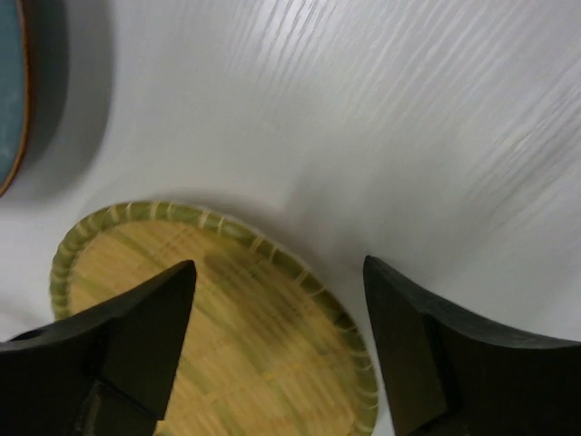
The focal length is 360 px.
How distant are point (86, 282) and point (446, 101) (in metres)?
0.187

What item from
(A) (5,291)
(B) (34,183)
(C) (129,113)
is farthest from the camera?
(A) (5,291)

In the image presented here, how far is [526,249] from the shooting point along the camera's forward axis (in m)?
0.127

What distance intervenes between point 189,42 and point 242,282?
0.100m

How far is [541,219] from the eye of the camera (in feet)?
0.398

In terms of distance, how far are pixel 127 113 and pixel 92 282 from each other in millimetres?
91

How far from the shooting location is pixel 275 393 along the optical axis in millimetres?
185

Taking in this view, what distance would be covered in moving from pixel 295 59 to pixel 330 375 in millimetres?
137

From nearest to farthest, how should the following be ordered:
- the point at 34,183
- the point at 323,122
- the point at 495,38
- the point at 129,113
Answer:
the point at 495,38, the point at 323,122, the point at 129,113, the point at 34,183

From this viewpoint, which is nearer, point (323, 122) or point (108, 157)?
point (323, 122)

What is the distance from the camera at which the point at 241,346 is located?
7.09 inches

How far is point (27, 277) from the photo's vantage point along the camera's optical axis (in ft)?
0.742

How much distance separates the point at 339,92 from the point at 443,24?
3.7 centimetres

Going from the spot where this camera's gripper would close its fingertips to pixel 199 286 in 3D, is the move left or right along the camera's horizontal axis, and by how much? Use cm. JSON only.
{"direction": "left", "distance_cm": 3.9}

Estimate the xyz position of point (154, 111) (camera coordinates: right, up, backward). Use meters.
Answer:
(-0.057, 0.045, -0.148)

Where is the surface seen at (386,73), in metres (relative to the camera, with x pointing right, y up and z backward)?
(0.031, 0.048, -0.117)

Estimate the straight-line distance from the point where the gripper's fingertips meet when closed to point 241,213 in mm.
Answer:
29

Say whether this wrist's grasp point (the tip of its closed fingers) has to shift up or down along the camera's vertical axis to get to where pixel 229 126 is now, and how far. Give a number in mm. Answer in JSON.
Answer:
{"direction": "up", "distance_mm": 56}

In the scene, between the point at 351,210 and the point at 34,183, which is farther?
the point at 34,183

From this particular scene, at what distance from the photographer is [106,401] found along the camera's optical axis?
7.9cm

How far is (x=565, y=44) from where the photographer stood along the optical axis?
0.101 m

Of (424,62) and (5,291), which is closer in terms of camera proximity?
(424,62)

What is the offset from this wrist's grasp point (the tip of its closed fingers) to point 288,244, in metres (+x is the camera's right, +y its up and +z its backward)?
(0.003, 0.009, -0.007)

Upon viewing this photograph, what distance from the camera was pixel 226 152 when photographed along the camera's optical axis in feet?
0.480

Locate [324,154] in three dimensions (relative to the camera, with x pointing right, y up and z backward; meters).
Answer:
(0.012, 0.025, -0.135)

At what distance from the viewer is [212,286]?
0.555 ft

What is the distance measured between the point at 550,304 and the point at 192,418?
0.651 feet
